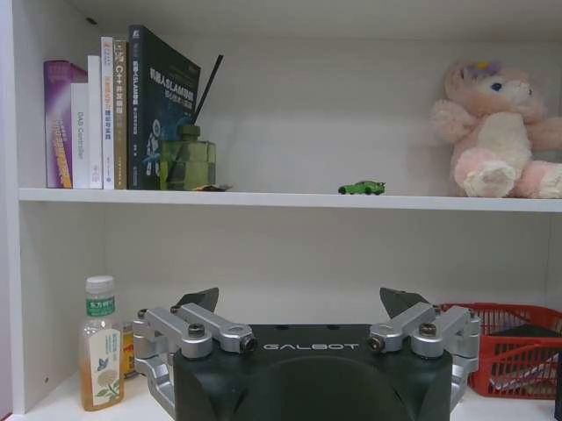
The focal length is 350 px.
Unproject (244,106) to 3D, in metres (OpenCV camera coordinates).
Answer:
(-0.080, -0.231, 0.730)

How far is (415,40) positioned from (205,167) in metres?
0.510

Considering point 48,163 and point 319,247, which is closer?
point 48,163

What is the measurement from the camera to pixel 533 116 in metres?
0.623

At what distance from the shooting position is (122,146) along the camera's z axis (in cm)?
55.0

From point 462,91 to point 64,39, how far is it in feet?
2.398

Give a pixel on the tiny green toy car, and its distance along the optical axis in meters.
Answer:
(362, 186), 0.594 meters

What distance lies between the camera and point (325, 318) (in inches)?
29.82

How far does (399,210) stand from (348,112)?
9.29 inches

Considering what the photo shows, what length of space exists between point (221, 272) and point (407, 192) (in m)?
0.435

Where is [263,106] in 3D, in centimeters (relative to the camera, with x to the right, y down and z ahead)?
(-3.9, -23.0, 73.0)

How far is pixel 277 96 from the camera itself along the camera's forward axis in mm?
728

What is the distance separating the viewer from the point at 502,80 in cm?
62.6

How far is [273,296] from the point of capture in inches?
29.79

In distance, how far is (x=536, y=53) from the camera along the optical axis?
712 mm

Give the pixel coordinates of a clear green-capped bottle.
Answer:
[101,355]

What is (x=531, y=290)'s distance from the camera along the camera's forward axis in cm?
75.2

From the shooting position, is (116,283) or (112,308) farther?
(116,283)

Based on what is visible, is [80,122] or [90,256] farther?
[90,256]
